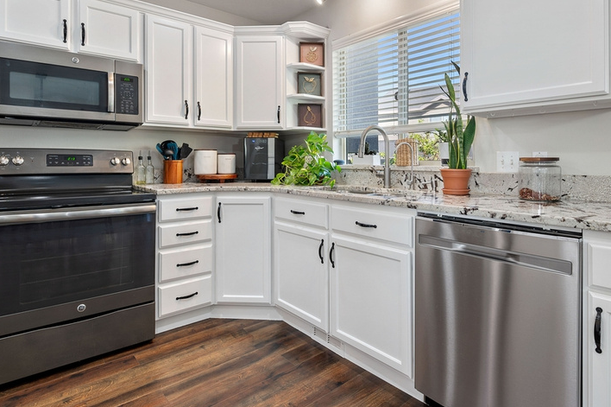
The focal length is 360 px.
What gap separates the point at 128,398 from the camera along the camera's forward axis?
6.35 ft

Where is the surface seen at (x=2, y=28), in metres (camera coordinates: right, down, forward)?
(-1.78, -1.05, 2.15)

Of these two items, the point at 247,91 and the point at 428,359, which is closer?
the point at 428,359

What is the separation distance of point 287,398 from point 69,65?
240 cm

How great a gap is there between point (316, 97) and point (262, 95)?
1.56ft

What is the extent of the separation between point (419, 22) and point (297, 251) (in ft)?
6.02

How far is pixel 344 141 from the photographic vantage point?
3.21 metres

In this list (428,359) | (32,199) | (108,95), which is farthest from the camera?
(108,95)

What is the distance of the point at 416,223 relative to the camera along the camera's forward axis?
1.71m

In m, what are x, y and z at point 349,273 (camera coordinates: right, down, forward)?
(0.27, 0.39, 2.10)

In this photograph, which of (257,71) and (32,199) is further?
(257,71)

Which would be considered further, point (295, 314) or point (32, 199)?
point (295, 314)

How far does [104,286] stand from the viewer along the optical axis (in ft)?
7.61

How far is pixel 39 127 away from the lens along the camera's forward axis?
2.59 metres

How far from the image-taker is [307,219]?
2.38 metres

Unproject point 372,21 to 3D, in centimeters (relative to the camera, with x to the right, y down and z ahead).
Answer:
(55, -149, 276)

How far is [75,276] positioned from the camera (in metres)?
2.22

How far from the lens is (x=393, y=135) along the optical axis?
107 inches

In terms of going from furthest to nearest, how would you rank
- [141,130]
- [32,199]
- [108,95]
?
[141,130] > [108,95] > [32,199]

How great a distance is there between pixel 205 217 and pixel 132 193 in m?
0.52

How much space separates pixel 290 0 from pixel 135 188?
2125 millimetres

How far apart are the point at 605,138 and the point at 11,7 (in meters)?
3.36

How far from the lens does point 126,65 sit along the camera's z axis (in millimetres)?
2546
